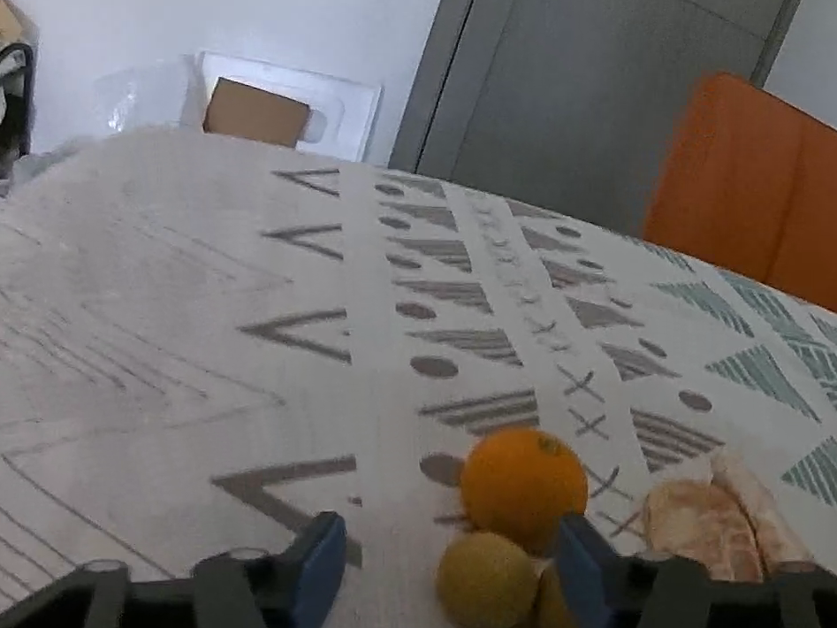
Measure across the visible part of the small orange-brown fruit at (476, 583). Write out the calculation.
True size: about 2.7 cm
Edge pixels: (436, 583), (537, 583)
Size in pixels = 537 - 436 = 101 px
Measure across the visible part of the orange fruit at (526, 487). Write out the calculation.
True size: about 3.7 cm
Edge pixels: (467, 459), (580, 513)
Size in pixels = sqrt((580 - 467)^2 + (513 - 459)^2) = 125 px
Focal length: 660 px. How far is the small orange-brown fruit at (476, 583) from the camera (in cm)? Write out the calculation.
Distance from the camera = focal length * true size / size in pixels = 660 * 2.7 / 101 = 17.6 cm
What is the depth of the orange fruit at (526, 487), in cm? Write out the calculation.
Distance from the camera = focal length * true size / size in pixels = 660 * 3.7 / 125 = 19.5 cm
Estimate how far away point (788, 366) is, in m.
0.379
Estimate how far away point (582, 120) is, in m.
1.583
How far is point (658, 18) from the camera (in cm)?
143.3
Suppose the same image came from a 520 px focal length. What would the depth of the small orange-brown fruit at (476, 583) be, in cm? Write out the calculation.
Distance from the camera = focal length * true size / size in pixels = 520 * 2.7 / 101 = 13.9 cm
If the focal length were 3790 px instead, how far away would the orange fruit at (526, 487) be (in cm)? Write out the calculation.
Distance from the camera = focal length * true size / size in pixels = 3790 * 3.7 / 125 = 112.2 cm
